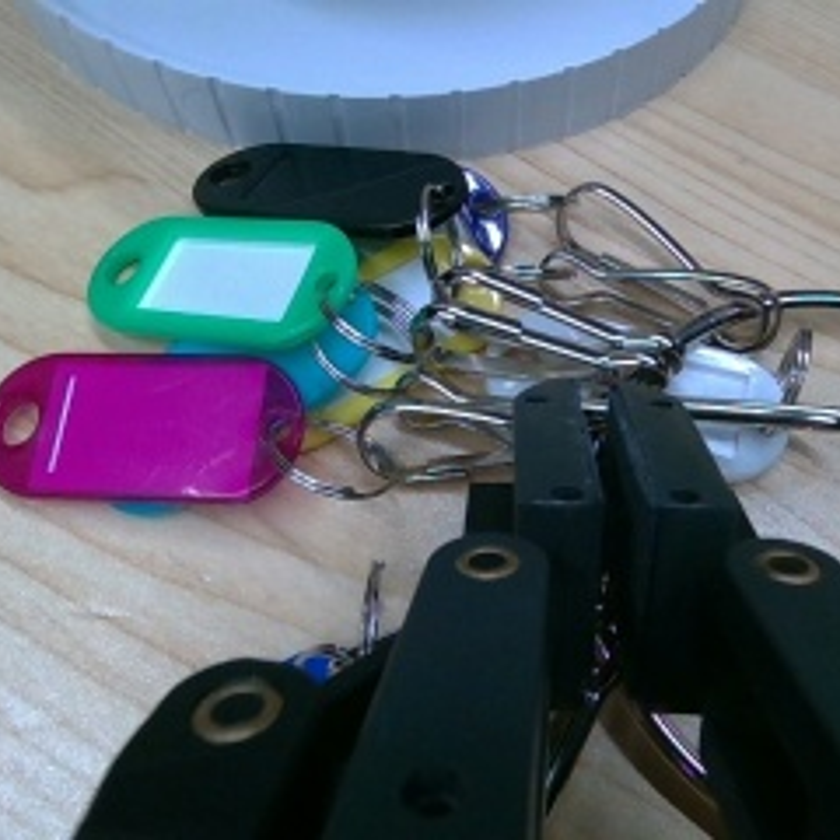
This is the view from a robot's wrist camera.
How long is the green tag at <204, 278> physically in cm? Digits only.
3.9

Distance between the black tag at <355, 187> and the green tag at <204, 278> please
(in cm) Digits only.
3.0

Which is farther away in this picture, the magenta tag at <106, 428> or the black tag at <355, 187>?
black tag

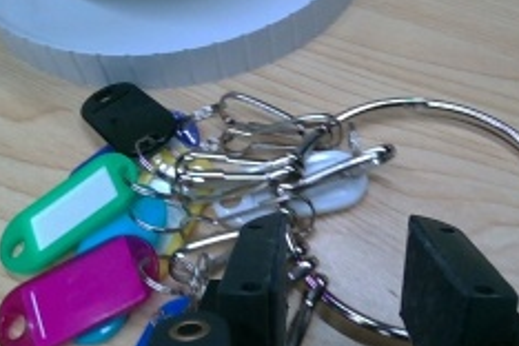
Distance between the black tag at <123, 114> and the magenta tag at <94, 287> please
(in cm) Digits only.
6.2

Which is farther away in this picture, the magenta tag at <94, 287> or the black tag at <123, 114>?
black tag

